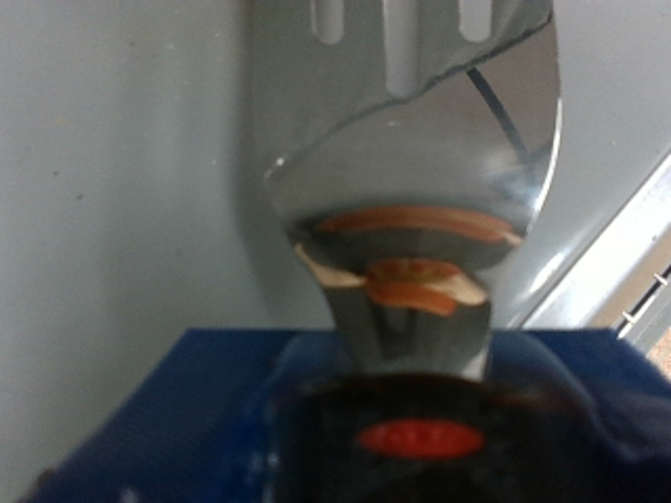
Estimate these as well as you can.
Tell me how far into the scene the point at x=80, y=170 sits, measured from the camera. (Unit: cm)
Approx. 13.2 centimeters.
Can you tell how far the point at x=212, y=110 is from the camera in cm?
Approx. 13.1 centimeters.
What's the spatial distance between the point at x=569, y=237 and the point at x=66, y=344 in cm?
Approx. 9.7 centimeters.
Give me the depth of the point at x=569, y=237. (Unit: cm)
Approx. 11.6 centimeters.
